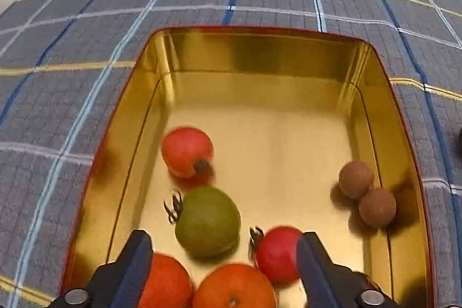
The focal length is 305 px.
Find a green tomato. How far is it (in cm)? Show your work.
Position in the image: (208, 228)
Edges: (180, 215), (239, 233)
Size in the image = √((239 - 180)² + (233 - 215)²) = 62 px
Physical size ≈ 3.3 cm
Distance = focal length × physical size / size in the image = 305 × 3.3 / 62 = 16.2 cm
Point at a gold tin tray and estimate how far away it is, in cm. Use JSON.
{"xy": [262, 59], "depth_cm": 24.1}
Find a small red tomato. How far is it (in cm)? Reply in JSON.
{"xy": [279, 253], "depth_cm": 14.8}
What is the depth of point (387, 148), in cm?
18.6
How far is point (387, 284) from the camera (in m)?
0.156
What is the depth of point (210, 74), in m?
0.256
